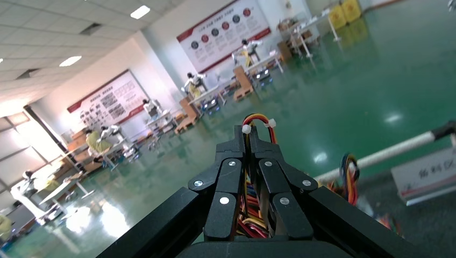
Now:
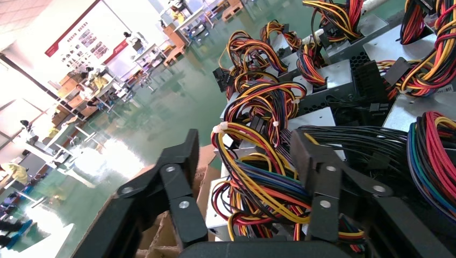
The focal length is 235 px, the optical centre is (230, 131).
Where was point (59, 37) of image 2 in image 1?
[84, 97]
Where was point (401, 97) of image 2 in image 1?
out of view
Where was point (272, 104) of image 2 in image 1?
out of view
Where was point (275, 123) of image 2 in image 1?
out of view
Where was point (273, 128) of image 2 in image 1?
out of view
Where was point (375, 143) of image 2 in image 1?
out of view
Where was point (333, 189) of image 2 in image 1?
on the gripper
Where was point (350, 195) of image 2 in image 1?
on the gripper
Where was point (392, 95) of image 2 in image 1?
out of view
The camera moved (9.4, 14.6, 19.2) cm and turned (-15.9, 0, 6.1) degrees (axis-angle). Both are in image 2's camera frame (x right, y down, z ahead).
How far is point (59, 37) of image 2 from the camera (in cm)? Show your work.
In image 1: (84, 97)
Lens distortion: small
Without the rotation = (84, 97) rotated by (15.9, 0, -6.1) degrees = (67, 44)
Shift in x = 67 - 59 = 8 px, too small to triangulate
Estimated depth ≈ 682.1 cm
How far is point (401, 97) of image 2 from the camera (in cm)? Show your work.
In image 1: out of view, so can't triangulate
Estimated depth ≈ 22.9 cm
